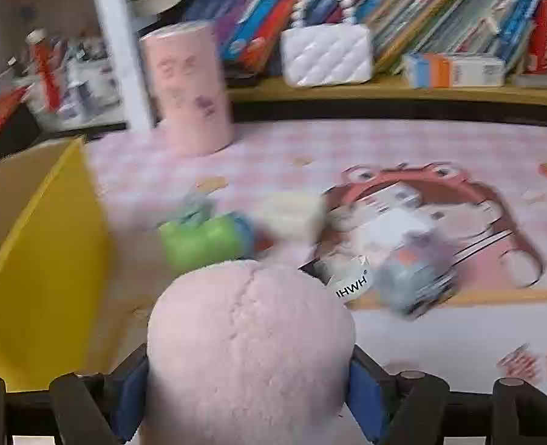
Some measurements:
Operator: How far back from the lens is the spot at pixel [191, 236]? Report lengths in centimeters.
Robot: 35
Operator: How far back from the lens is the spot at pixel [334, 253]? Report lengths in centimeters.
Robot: 39
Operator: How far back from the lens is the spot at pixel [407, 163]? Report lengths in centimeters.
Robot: 51
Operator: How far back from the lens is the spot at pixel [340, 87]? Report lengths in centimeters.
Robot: 63
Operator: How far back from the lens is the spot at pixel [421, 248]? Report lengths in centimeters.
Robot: 32
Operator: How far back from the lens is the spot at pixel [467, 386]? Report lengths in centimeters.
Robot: 26
